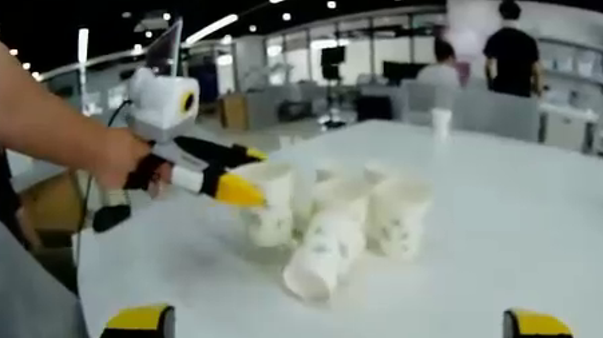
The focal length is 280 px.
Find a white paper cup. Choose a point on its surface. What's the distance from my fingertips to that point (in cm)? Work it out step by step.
Where the fingertips would meet: at (358, 303), depth: about 12.8 cm
White paper cup: at (400, 202), depth: about 32.0 cm
Forward = object depth - fingertip depth = 32.0 - 12.8 = 19.2 cm
Right of the fingertips: about 6.3 cm
Down from the fingertips: about -3.9 cm
Distance = sqrt(forward^2 + right^2 + down^2) = sqrt(19.2^2 + 6.3^2 + (-3.9)^2) = 20.6 cm
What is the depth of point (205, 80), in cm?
498.3
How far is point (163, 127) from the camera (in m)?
0.251
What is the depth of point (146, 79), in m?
0.230
